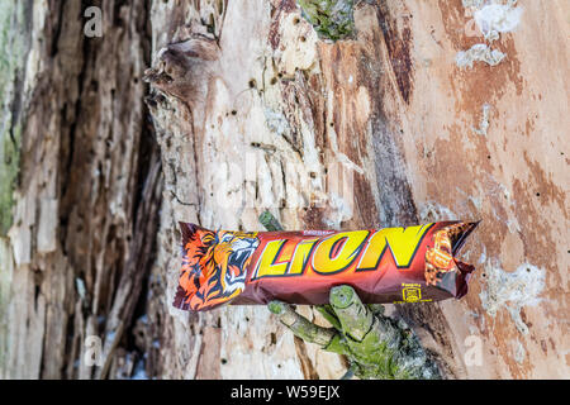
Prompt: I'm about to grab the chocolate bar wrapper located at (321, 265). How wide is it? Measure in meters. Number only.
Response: 0.034

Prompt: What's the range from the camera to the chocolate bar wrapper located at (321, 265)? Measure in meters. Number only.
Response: 0.447

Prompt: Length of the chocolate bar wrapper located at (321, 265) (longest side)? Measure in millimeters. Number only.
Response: 140

